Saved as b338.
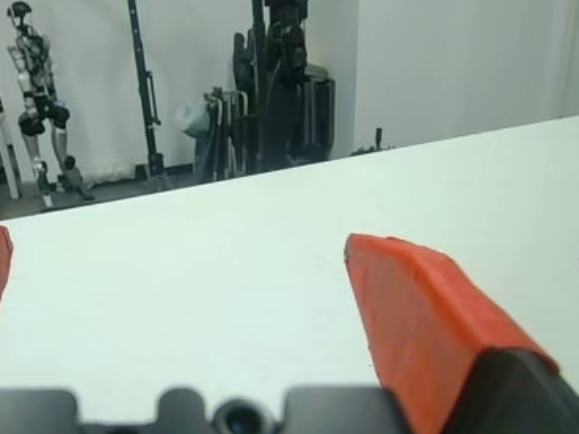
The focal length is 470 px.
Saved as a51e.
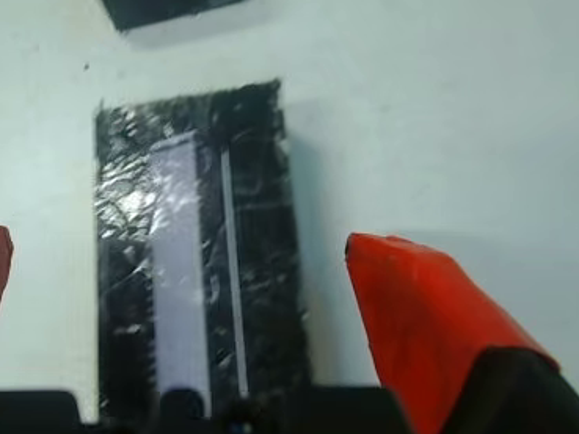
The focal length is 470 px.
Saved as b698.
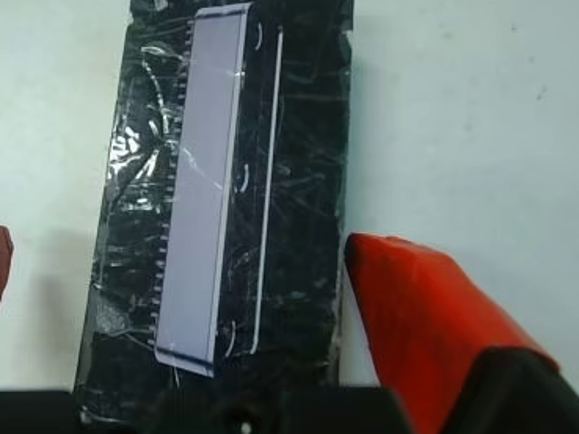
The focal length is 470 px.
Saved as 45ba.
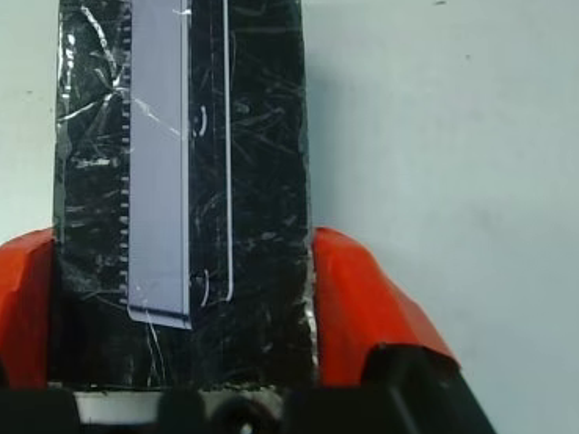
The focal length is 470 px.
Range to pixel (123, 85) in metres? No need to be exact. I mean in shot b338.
Approximately 3.3 m

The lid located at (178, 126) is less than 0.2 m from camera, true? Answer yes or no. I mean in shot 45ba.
Yes

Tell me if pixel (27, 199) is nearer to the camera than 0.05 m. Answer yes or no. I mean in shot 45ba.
No

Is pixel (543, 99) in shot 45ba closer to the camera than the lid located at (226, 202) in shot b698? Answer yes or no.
No

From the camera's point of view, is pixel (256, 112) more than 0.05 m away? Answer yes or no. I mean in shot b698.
Yes

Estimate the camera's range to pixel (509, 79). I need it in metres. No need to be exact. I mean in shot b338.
Approximately 3.4 m

